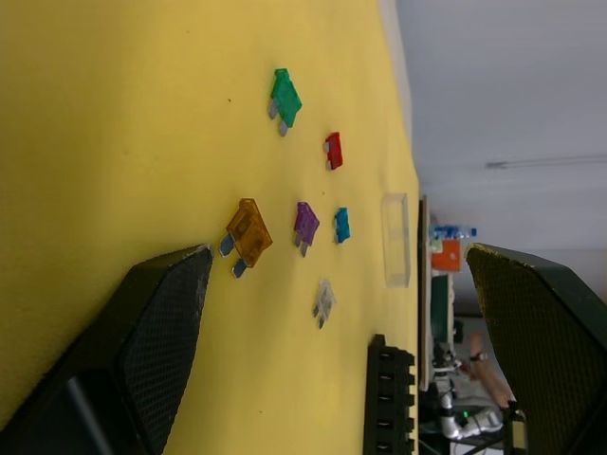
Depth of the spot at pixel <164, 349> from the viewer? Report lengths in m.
0.068 m

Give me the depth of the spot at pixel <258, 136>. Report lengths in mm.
133 mm

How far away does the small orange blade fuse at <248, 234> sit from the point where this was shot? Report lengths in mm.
122 mm

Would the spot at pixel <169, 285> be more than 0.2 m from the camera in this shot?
no

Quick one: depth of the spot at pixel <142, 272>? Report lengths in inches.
2.8 in

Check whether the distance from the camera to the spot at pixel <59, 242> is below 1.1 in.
no

